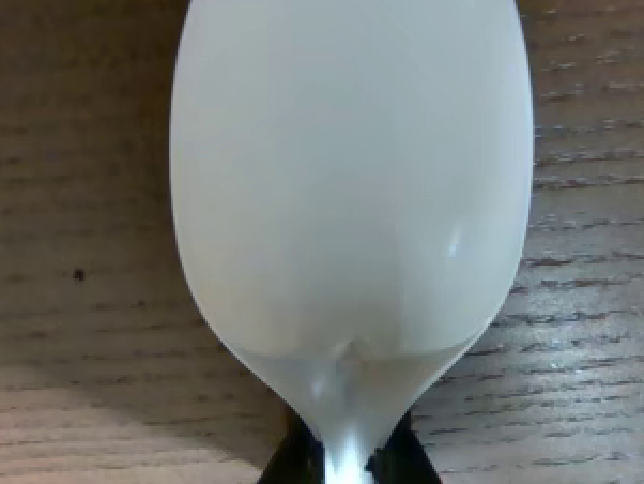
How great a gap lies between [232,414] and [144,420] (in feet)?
0.04

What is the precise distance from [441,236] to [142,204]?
3.3 centimetres

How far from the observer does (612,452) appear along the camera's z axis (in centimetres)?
9.7

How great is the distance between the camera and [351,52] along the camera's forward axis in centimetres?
6.4

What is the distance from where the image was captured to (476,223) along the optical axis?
0.07 meters

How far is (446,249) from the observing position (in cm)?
7.3

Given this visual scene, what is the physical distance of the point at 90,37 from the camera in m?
0.07

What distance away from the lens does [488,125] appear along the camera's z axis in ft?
0.22

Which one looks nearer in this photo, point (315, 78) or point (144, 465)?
point (315, 78)

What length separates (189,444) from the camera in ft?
0.32

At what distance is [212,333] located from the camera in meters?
0.09

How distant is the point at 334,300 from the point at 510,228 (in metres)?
0.02

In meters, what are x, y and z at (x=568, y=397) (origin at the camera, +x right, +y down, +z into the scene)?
(0.033, 0.020, 0.092)

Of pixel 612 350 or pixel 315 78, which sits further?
pixel 612 350

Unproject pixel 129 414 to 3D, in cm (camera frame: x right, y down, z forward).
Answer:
(-2.5, 2.3, 9.3)

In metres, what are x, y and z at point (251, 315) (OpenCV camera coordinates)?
(-0.008, 0.008, 0.076)

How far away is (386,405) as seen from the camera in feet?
0.27

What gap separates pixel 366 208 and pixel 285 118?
1.2 centimetres

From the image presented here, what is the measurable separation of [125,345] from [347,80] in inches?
1.77

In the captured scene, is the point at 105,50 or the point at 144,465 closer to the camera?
the point at 105,50

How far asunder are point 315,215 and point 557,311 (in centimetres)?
3.5
